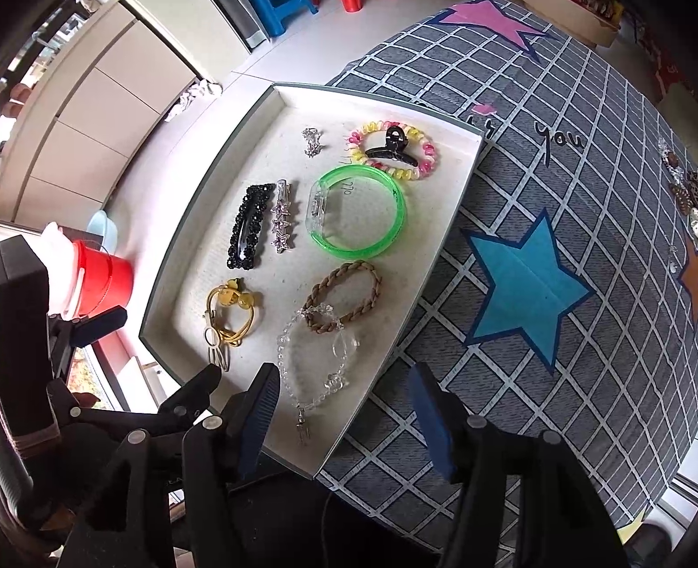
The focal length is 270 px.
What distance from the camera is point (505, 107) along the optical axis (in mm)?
205

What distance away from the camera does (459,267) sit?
7.80 inches

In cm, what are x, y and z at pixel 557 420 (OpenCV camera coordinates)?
(18.2, 11.4, 16.3)

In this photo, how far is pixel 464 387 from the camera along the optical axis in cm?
18.5

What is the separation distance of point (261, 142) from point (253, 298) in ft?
0.528

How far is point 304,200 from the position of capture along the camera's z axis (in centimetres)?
22.3

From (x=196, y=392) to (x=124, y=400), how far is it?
996mm

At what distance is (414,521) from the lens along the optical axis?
0.554 feet

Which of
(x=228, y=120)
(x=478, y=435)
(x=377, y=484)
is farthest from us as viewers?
(x=228, y=120)

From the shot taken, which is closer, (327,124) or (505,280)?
(505,280)

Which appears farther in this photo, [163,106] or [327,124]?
[163,106]

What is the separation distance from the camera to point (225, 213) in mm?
241

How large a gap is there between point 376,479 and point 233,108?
54.51 inches

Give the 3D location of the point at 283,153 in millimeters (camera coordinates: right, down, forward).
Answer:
(-62, -125, 237)

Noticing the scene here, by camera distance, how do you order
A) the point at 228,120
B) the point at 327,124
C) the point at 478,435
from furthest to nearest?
1. the point at 228,120
2. the point at 327,124
3. the point at 478,435

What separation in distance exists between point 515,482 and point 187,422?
26.1 centimetres

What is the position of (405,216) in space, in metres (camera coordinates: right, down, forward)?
(0.042, -0.050, 0.198)

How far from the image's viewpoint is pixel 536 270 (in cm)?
18.5

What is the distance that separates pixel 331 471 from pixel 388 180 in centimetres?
24.0

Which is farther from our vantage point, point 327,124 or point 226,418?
point 327,124

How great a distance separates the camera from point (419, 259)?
199 millimetres

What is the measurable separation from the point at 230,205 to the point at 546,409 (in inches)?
13.49

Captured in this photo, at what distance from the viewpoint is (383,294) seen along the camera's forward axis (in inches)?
7.89
